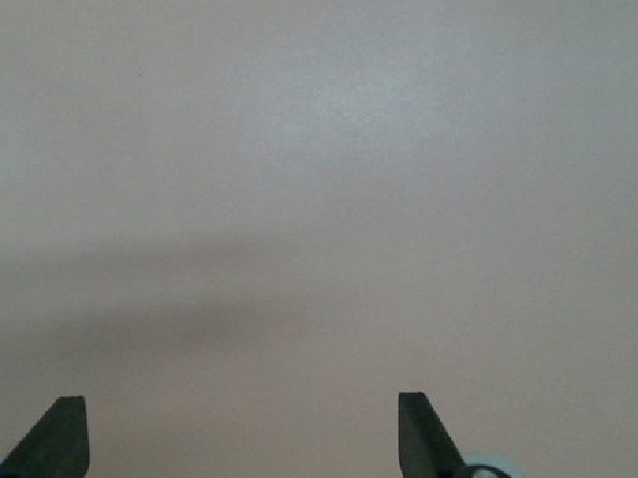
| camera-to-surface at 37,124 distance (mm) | 584 |
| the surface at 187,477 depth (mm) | 664 |
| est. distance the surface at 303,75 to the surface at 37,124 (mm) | 315 |
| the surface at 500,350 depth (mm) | 672 |
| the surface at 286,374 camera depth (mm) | 655 |
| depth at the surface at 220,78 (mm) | 594 |
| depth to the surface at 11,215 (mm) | 598 |
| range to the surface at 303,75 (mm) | 601 |
